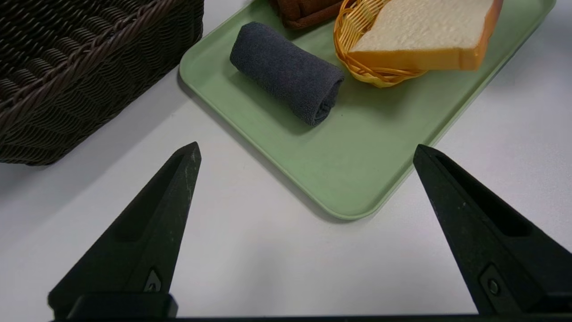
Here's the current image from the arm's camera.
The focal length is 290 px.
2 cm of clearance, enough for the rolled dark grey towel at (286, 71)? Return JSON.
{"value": false}

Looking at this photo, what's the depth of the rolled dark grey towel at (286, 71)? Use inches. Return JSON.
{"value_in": 10.5}

